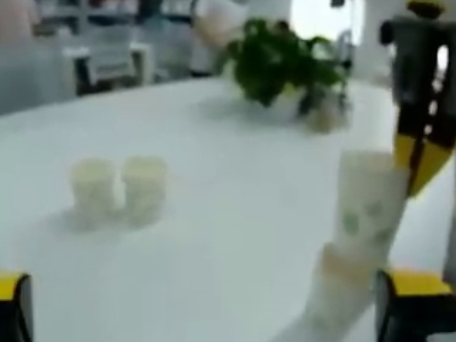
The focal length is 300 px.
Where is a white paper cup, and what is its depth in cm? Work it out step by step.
Position in the image: (144, 173)
Opposite edges: (125, 190), (165, 190)
Size in the image = 165 - 125 = 40 px
Actual size: about 5.6 cm
Distance = focal length * actual size / size in the image = 300 * 5.6 / 40 = 42.0 cm
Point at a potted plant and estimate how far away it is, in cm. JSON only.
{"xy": [280, 67], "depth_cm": 77.3}
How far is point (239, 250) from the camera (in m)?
0.391
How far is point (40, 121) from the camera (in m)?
0.862
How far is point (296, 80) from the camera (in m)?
0.808
